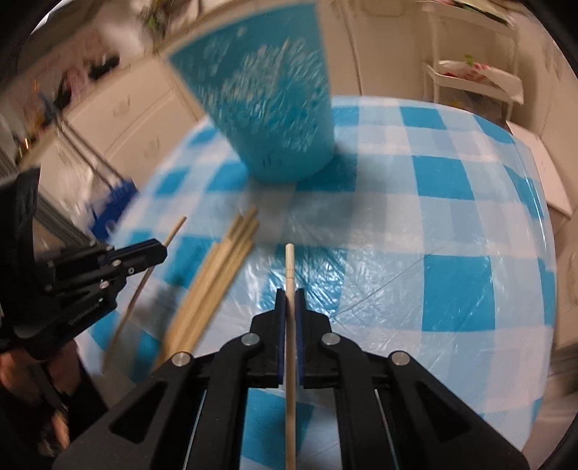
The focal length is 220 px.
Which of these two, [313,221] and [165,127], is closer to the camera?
[313,221]

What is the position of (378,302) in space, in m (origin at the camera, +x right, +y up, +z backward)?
(0.057, -0.039, -0.134)

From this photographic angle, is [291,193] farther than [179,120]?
No

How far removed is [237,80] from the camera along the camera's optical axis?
117 mm

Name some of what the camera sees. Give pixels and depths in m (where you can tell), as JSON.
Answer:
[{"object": "round table", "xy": [451, 224], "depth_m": 0.143}, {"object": "tall turquoise lattice basket", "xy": [274, 112], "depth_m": 0.144}, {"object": "white rack", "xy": [469, 79]}]

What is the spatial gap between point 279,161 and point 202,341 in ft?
0.541

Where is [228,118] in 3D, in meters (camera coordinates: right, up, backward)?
(-0.048, 0.095, -0.148)

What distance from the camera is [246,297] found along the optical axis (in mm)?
164

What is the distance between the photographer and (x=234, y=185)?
0.237 m

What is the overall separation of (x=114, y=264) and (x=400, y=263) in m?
0.210

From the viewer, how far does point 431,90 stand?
0.611 m

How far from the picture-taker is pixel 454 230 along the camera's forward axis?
13.9 centimetres

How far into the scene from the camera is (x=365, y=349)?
12.0 cm

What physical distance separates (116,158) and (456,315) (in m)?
1.377

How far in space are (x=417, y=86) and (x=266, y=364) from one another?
3.685 feet

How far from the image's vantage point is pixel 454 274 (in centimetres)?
12.4

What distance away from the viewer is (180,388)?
0.053 metres
